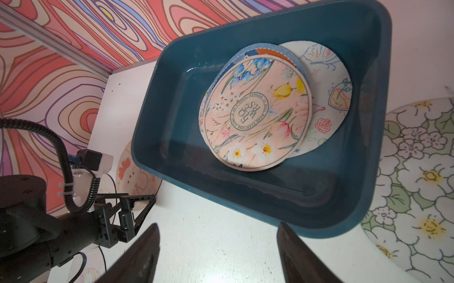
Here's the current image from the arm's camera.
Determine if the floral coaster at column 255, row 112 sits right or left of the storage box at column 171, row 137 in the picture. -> Right.
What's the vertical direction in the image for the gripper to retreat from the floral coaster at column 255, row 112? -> Down.
